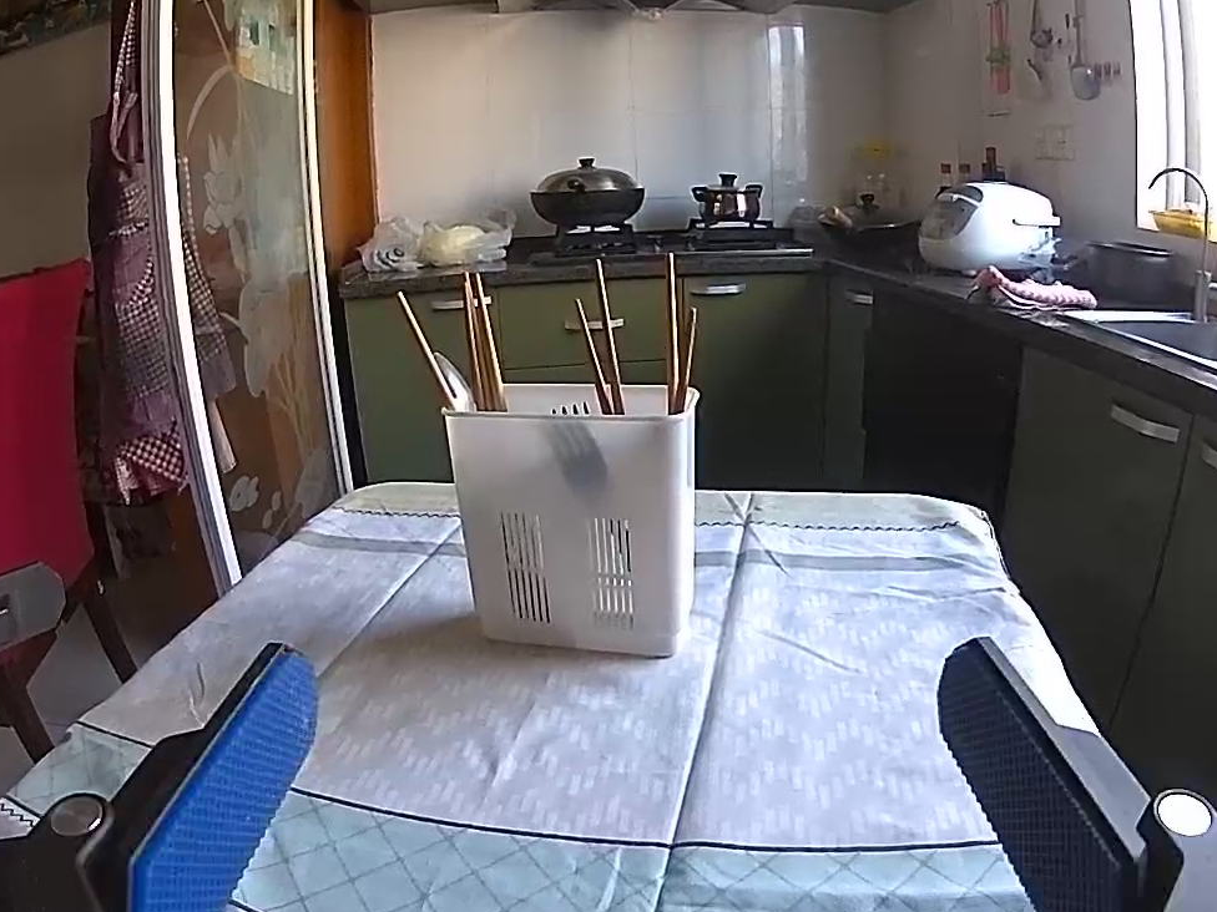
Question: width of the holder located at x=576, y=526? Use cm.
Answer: About 13.8 centimeters, judging by the image.

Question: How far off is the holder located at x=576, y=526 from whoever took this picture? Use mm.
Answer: About 440 millimeters.

